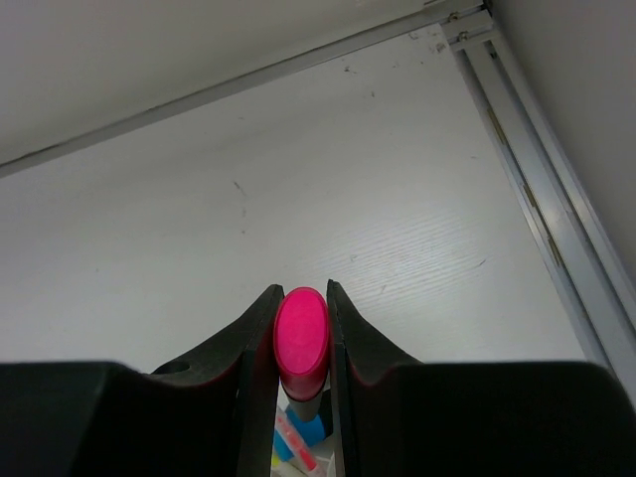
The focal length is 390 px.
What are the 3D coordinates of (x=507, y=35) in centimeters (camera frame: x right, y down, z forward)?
(21.1, -23.2, 43.7)

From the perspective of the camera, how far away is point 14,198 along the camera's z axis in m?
0.482

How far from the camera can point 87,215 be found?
0.454m

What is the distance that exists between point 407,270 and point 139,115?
377mm

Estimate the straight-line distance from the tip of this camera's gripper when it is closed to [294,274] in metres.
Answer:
0.238

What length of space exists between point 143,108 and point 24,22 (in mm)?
147

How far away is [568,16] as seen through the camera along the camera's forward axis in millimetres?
361

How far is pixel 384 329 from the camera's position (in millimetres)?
356

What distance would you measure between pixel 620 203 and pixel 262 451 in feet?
1.286

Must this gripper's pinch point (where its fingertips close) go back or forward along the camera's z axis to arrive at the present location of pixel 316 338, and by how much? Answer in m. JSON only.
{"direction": "back", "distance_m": 0.045}

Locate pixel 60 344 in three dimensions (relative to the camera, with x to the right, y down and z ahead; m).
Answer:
(-0.279, 0.111, 0.416)

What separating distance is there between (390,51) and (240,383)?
0.448 metres

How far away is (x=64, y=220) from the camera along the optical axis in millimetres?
459

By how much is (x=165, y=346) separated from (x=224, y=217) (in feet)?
0.472

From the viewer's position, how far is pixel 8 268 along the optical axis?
45.6cm

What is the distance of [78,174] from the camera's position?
0.473 meters

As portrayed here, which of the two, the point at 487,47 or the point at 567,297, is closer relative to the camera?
the point at 567,297

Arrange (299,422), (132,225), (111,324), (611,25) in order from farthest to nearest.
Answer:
(132,225) → (111,324) → (611,25) → (299,422)

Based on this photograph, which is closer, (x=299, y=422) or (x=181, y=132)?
(x=299, y=422)

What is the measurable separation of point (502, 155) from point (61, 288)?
0.493 metres

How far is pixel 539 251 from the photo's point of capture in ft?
1.141

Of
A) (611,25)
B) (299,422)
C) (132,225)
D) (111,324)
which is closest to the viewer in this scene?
(299,422)

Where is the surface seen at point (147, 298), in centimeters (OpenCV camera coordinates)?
(-18.1, 6.0, 41.1)

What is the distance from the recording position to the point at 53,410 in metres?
0.031

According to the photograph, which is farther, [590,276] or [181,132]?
[181,132]

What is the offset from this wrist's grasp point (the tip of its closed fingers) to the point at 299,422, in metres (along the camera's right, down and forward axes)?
(-0.008, 0.102, 0.111)

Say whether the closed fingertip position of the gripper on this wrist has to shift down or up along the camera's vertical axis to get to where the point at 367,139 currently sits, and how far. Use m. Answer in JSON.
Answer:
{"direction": "up", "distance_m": 0.125}
